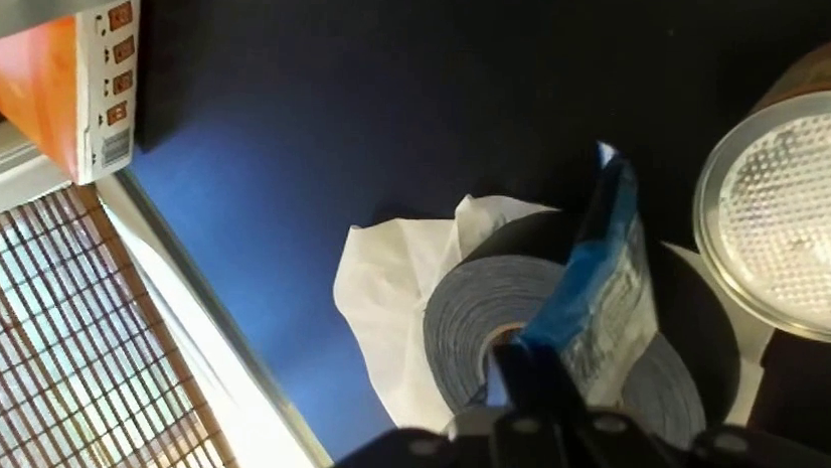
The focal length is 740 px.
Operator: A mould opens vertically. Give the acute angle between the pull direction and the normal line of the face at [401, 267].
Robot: 11 degrees
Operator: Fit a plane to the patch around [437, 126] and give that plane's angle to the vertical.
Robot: 90 degrees
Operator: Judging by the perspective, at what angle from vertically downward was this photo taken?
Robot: 49 degrees
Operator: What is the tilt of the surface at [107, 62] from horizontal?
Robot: 88 degrees
